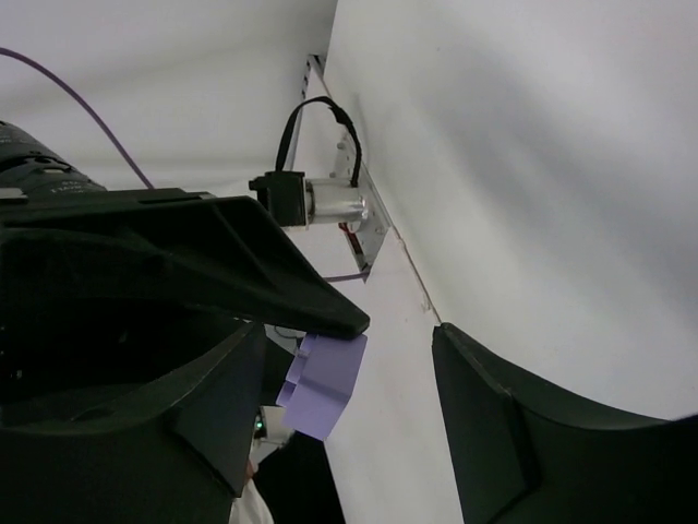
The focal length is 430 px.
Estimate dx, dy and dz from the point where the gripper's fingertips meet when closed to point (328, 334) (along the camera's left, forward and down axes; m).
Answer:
(0.008, 0.014, 0.004)

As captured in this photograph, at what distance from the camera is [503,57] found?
352 millimetres

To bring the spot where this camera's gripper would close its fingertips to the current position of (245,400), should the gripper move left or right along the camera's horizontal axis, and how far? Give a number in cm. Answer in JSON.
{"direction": "left", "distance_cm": 2.7}

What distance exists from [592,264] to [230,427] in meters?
0.276

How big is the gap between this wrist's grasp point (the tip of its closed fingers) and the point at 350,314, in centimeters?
1.9

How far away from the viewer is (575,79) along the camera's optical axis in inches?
11.51

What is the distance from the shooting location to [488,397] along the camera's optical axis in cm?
8.6

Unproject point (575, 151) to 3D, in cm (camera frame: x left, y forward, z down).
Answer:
(-15.3, 29.9, -8.2)

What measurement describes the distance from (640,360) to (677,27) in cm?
19.4

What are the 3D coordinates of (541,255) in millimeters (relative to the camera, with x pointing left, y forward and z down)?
(-145, 337, -9)

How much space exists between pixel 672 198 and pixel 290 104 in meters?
0.776

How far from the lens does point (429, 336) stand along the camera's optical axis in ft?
1.642

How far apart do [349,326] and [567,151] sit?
23.4 cm

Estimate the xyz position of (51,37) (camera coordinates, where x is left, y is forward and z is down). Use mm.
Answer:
(488, 680, -368)

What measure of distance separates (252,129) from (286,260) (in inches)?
31.47

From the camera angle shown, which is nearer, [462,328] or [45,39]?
[462,328]

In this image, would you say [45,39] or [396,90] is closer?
[396,90]

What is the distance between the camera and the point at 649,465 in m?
0.045

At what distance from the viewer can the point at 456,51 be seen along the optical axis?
1.338 ft

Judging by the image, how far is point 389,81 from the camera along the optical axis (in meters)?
0.534

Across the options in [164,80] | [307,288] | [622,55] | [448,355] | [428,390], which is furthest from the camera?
[164,80]

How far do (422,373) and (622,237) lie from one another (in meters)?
0.304

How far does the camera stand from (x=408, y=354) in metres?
0.551

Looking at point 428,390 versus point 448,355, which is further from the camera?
point 428,390

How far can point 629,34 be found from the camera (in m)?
0.256

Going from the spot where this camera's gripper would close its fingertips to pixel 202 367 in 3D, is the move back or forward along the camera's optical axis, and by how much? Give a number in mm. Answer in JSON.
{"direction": "back", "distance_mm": 49}

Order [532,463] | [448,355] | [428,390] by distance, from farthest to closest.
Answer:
[428,390] > [448,355] > [532,463]
